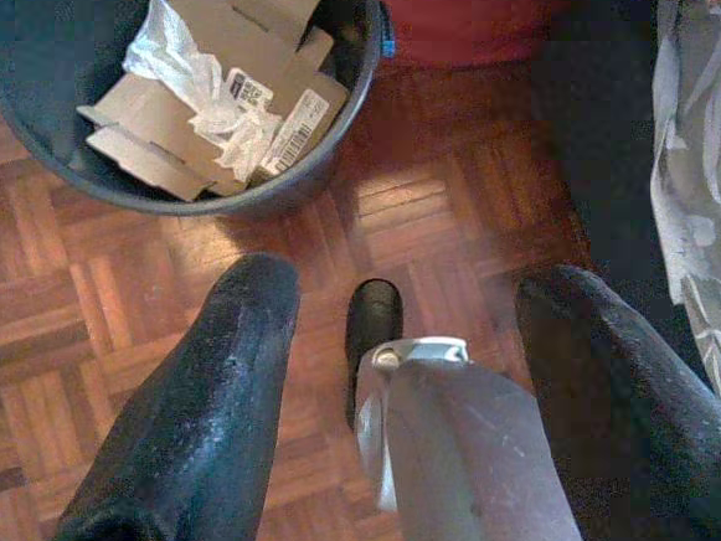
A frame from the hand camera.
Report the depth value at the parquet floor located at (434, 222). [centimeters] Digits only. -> 64.8
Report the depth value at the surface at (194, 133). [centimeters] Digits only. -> 50.1
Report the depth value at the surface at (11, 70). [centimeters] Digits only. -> 37.4
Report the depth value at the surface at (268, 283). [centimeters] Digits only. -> 8.6
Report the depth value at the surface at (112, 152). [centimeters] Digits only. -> 45.3
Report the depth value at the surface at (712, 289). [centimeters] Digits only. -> 42.7
